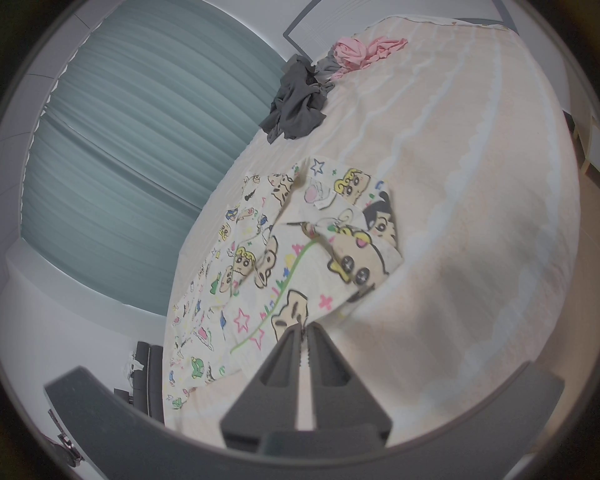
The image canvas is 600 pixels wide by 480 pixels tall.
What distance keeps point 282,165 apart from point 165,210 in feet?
5.071

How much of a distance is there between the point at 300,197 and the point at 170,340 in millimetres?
706

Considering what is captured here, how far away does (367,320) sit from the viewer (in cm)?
9.7

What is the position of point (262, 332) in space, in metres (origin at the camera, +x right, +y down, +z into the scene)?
(-0.031, 0.077, 0.122)

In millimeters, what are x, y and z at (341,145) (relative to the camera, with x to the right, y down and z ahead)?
(63, -141, 217)

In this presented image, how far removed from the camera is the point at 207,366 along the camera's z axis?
0.615 ft

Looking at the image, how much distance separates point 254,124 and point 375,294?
169.5 cm

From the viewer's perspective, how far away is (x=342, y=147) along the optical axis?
21.2 centimetres

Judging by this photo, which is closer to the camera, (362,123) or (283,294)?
(283,294)

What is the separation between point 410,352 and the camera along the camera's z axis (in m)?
0.072

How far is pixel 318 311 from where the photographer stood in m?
0.088

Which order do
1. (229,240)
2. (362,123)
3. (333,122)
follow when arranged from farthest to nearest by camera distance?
1. (229,240)
2. (333,122)
3. (362,123)

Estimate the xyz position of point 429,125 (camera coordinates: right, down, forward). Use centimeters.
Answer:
(14.1, -12.5, 12.2)

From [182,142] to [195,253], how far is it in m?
1.157

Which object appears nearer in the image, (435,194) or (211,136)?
(435,194)

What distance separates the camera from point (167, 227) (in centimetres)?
133.1

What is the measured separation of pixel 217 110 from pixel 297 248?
1.650 m

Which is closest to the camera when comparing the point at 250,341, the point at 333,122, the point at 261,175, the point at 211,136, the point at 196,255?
the point at 250,341

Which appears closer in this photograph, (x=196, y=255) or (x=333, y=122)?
(x=333, y=122)

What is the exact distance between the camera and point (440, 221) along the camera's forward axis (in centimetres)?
8.9

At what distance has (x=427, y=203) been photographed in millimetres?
101

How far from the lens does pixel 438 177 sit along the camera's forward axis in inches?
3.95

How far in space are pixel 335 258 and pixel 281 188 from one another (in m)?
0.162
